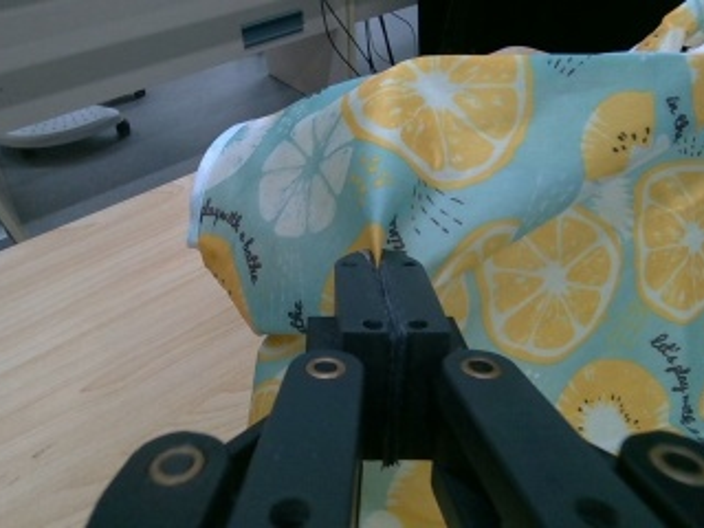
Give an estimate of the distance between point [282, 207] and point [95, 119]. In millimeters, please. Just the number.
1757
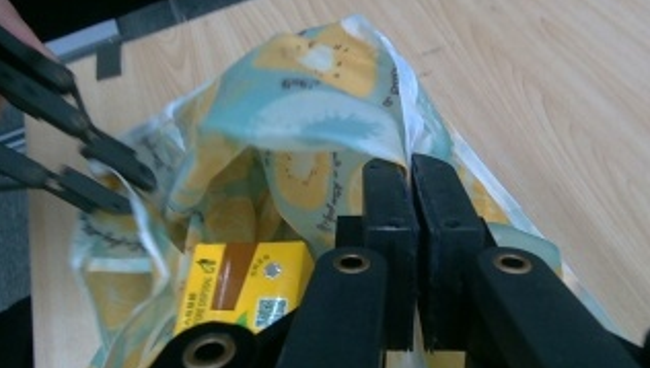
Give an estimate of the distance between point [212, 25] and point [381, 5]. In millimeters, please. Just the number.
153
